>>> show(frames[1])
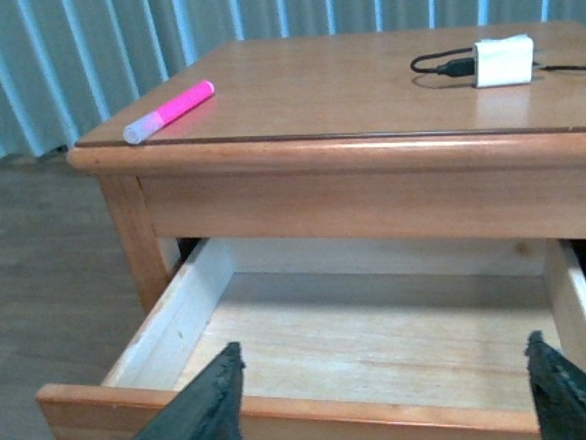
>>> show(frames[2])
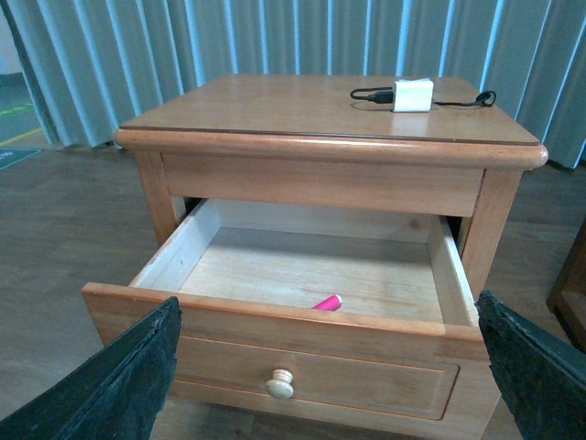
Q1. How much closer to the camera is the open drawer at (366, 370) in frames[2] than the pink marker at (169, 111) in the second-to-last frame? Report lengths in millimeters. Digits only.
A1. 162

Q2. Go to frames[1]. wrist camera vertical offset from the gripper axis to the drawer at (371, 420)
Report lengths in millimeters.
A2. down 164

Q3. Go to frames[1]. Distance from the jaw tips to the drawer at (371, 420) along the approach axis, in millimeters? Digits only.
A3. 128

